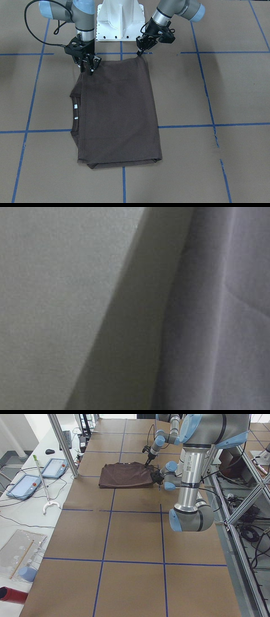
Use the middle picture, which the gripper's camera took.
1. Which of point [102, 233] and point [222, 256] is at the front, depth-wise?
Point [102, 233].
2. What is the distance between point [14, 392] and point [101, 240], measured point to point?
70 millimeters.
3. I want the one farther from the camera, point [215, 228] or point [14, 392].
Point [215, 228].
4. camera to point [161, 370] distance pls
180 millimeters.
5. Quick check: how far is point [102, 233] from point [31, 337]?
53 millimeters.
